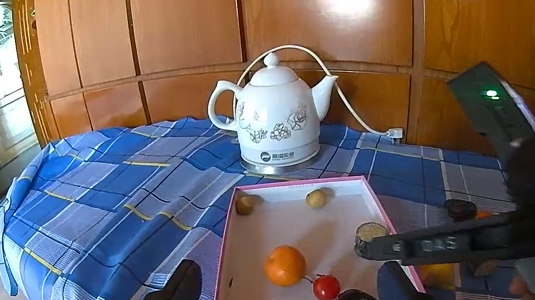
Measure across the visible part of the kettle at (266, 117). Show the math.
Actual span ≈ 19.6 cm
Opposite edges: (247, 168), (285, 67)
Apparent span = √((285 - 247)² + (168 - 67)²) = 108 px
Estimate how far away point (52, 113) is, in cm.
105.3
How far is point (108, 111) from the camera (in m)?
0.894
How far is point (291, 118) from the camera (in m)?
0.461
